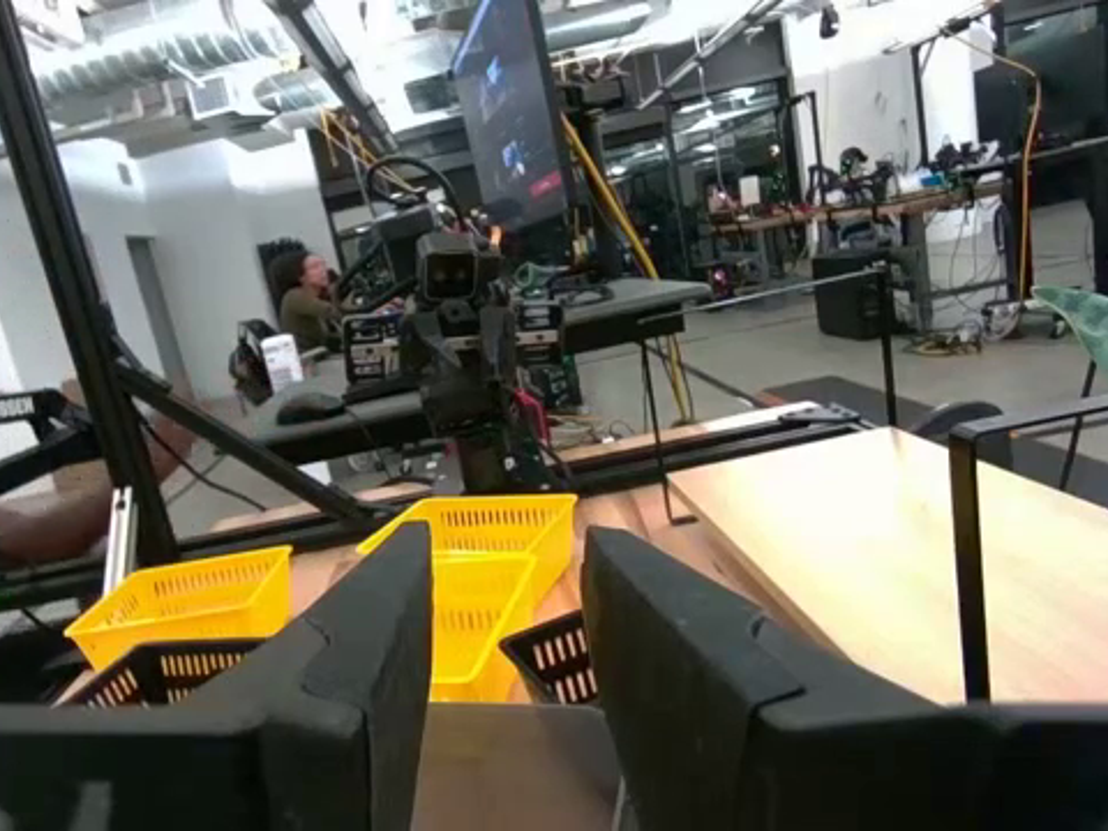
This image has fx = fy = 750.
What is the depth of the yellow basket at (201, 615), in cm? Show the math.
Physical span ≈ 16.6 cm
Edges: (65, 630), (287, 587)
Apparent span = √((287 - 65)² + (630 - 587)²) = 226 px
Depth = focal length × physical span / apparent span = 750 × 16.6 / 226 = 55.1 cm
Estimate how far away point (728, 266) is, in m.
4.644
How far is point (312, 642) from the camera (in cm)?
6.8
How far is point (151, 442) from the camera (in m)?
0.797
